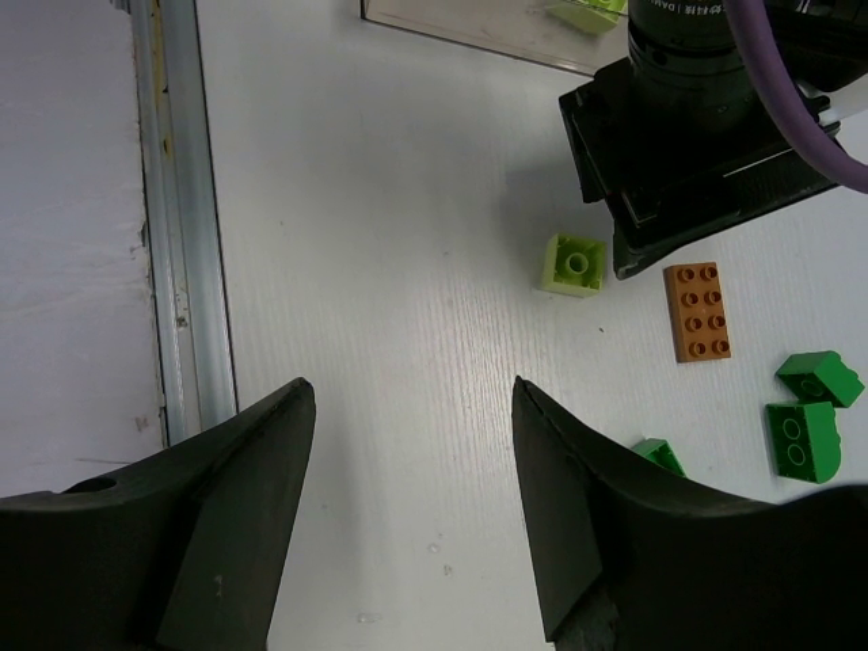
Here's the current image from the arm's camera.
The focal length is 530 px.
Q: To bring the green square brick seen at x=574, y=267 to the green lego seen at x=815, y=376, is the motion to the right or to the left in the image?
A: right
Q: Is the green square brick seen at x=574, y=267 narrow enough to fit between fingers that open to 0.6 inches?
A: no
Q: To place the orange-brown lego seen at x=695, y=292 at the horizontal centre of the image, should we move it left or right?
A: left
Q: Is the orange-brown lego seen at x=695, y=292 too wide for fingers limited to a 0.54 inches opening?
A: yes
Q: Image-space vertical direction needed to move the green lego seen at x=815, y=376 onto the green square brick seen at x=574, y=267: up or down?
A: up
